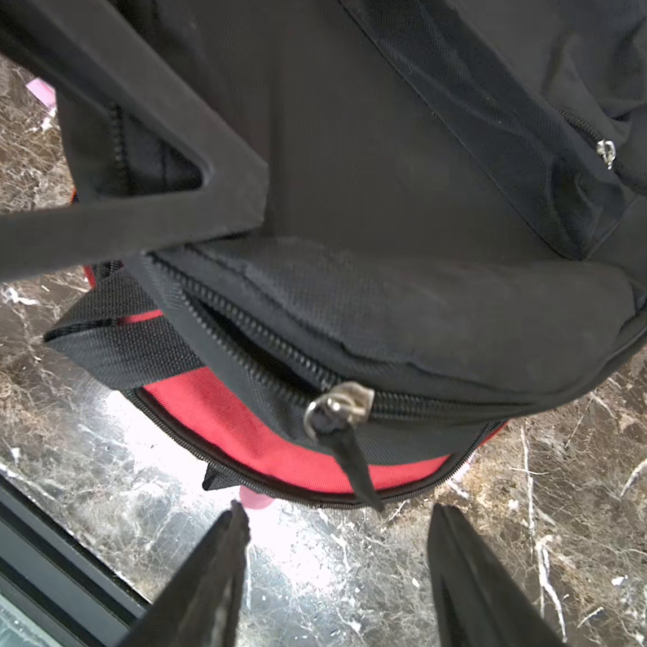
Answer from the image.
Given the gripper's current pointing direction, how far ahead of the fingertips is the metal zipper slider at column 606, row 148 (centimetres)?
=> 15.7 cm
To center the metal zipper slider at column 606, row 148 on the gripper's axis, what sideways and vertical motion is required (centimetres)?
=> 14.2 cm to the right; 7.1 cm up
